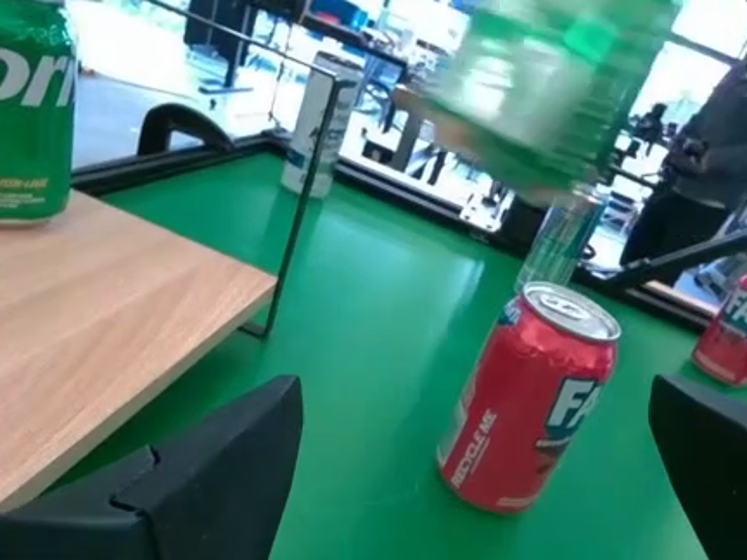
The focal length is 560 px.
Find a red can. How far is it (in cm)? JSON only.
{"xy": [545, 367], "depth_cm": 27.9}
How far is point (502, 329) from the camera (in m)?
0.298
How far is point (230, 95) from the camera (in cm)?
371.5
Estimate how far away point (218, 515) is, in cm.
7.4
